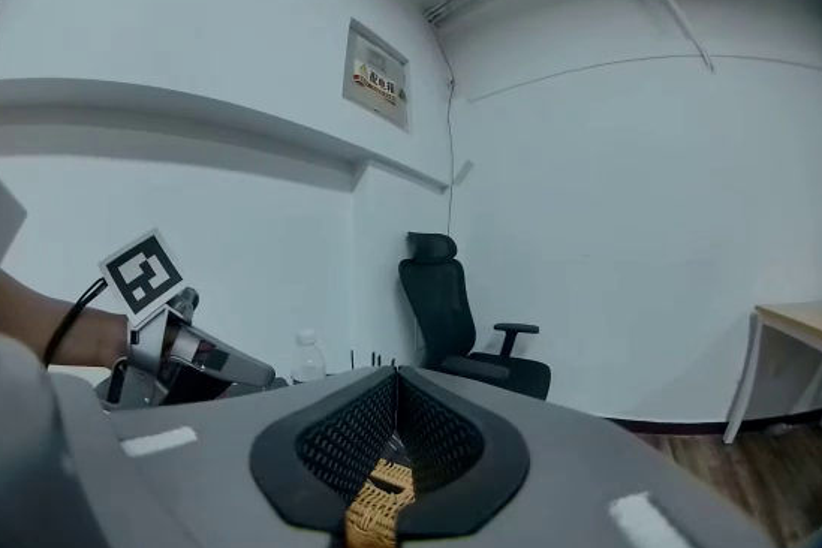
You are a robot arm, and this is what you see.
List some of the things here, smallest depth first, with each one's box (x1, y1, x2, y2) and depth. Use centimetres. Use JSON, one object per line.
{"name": "clear plastic bottle", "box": [292, 329, 326, 383], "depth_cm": 32.4}
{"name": "black office chair", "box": [398, 232, 551, 400], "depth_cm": 110.0}

